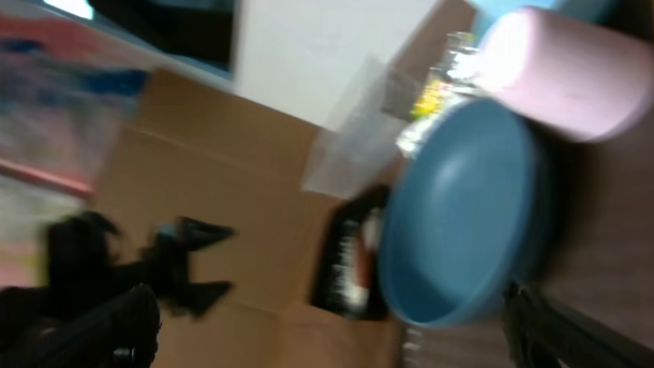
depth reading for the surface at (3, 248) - 0.842 m
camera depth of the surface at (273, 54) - 0.869 m
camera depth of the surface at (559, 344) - 0.071 m
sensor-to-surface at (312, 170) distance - 0.769 m
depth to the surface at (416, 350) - 0.343 m
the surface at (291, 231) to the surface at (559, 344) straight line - 0.989 m
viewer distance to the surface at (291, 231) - 1.042 m
